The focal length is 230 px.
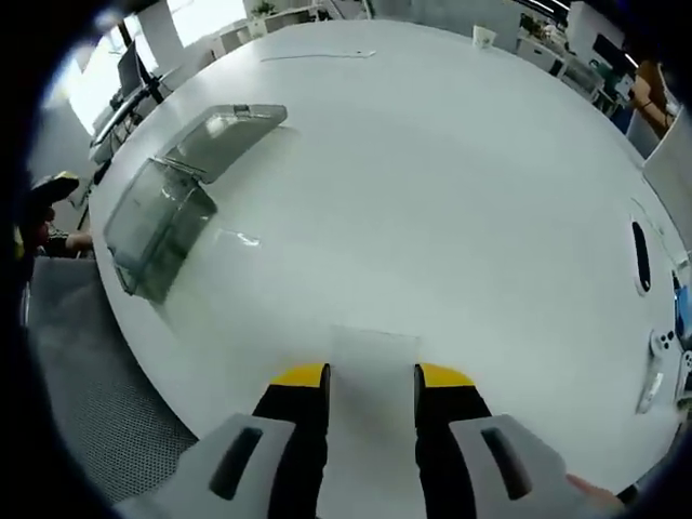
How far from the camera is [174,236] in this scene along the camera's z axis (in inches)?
5.55

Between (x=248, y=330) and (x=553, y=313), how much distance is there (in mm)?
235

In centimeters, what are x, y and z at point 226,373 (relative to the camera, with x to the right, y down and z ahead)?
(-9.9, 8.1, 13.0)

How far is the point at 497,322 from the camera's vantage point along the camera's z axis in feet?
0.445

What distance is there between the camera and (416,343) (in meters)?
0.135

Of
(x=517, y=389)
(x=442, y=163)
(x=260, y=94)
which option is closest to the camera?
(x=517, y=389)

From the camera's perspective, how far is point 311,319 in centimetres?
14.4

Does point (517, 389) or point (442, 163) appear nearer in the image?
point (517, 389)

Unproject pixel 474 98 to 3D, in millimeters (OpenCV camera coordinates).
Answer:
(162, -238, 238)

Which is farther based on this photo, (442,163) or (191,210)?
(442,163)

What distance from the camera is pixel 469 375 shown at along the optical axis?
0.410ft

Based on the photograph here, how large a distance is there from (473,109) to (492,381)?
306 mm

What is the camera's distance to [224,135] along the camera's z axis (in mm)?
203

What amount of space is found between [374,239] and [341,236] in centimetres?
2.4

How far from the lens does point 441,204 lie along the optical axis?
170 millimetres

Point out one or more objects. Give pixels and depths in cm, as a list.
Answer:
- white table (454, 195): 17.3 cm

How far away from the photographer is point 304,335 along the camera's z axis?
0.140 meters

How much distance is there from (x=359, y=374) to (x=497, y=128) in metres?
0.304
